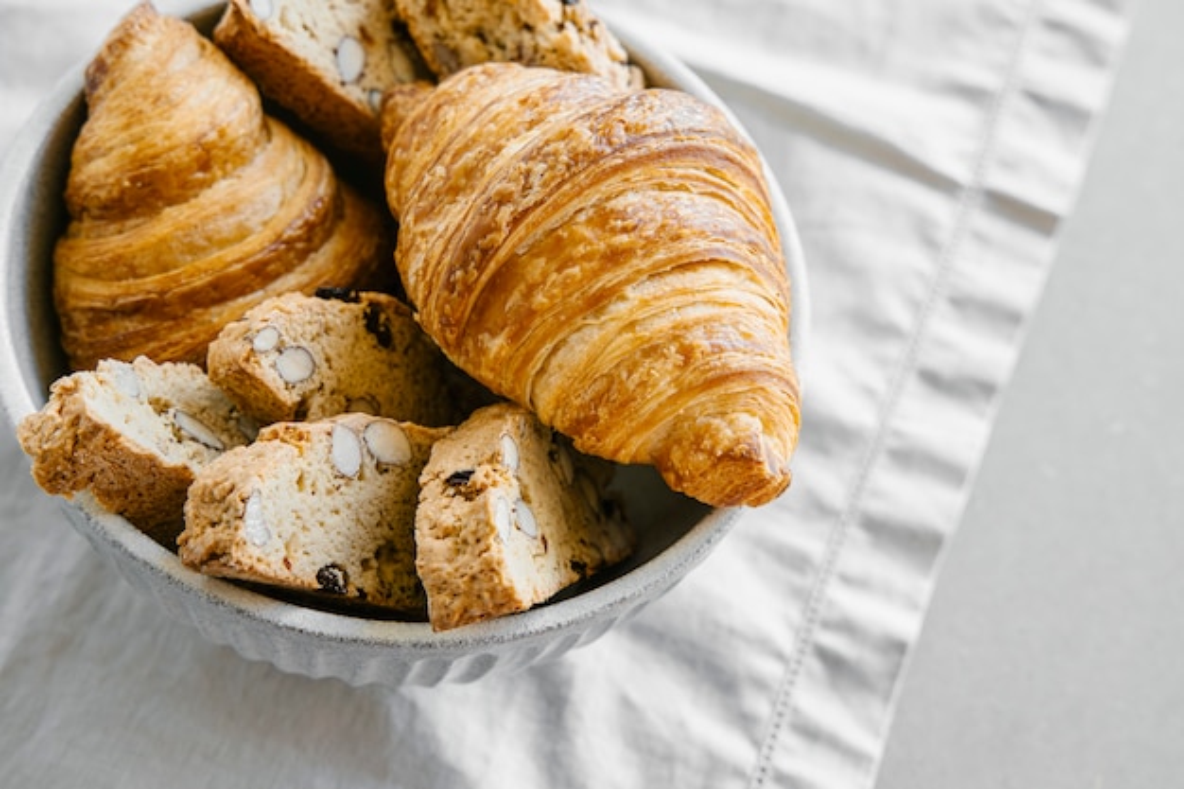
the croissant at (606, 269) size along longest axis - 133 mm
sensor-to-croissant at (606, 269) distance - 511 mm
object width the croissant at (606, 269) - 89 mm
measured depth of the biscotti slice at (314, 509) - 518 mm
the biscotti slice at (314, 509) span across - 43 mm
